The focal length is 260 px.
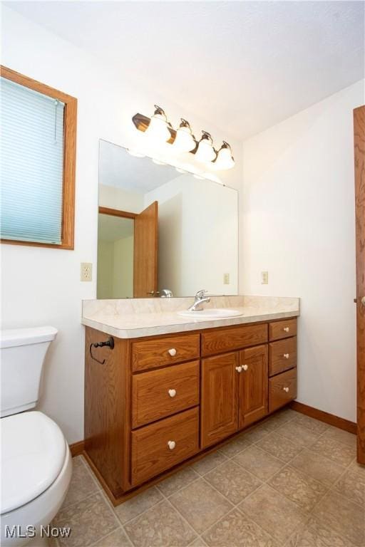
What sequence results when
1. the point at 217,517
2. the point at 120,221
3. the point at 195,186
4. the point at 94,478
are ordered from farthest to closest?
the point at 195,186, the point at 120,221, the point at 94,478, the point at 217,517

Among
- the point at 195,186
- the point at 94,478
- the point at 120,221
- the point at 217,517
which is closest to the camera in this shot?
the point at 217,517

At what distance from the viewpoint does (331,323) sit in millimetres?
1786

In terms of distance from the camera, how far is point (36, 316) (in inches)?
51.3

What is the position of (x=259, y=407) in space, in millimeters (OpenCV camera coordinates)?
(492, 850, 1625)

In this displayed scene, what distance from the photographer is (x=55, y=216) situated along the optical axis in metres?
1.39

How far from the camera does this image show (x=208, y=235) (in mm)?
2150

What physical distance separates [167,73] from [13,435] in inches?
81.3

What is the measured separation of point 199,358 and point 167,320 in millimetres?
251

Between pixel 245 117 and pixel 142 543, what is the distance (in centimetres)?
261

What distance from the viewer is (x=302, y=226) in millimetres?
1947

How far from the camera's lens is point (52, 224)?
138 cm

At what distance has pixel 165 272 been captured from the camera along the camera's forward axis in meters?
1.81

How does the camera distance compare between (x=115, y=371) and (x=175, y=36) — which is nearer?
(x=115, y=371)

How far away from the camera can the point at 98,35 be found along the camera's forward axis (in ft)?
4.58

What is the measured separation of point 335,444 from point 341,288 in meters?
0.97

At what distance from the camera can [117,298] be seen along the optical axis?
5.14 feet

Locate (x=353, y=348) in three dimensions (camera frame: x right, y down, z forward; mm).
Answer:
(1123, 495, 1680)

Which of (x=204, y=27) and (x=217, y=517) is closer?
(x=217, y=517)

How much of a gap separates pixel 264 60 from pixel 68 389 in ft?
7.32

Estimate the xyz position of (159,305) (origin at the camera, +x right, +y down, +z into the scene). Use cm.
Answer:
(-16, 22, 175)

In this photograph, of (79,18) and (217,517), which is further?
(79,18)

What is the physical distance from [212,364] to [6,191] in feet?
4.43
